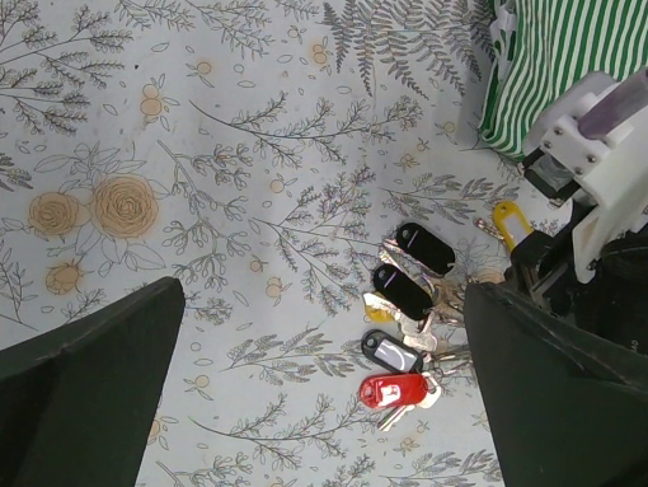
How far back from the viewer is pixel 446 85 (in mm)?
357

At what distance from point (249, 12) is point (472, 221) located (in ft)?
0.703

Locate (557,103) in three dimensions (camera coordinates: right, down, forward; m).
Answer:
(0.091, -0.054, 0.188)

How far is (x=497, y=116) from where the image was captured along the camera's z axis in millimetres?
321

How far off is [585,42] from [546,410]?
1.218ft

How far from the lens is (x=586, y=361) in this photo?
0.084 metres

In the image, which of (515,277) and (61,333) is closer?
(61,333)

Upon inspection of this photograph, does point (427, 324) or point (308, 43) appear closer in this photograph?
point (308, 43)

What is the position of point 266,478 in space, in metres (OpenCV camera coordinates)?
(-0.038, 0.156, 0.331)

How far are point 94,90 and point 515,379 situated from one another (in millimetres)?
294

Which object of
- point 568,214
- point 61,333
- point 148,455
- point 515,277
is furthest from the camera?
point 568,214

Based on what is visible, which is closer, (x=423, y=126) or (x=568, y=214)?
(x=423, y=126)

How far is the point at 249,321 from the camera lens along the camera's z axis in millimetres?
327

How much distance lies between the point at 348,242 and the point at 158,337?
8.76 inches

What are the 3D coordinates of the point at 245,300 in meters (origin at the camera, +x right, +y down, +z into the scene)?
(-0.051, 0.037, 0.326)

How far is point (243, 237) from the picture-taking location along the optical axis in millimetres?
325

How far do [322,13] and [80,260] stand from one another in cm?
22.6

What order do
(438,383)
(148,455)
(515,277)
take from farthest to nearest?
(438,383), (148,455), (515,277)

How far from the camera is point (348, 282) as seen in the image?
0.342 metres

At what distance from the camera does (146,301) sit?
0.397ft

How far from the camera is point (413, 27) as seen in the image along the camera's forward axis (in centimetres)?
35.1

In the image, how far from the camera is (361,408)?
1.134 ft

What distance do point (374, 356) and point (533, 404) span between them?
24.8cm
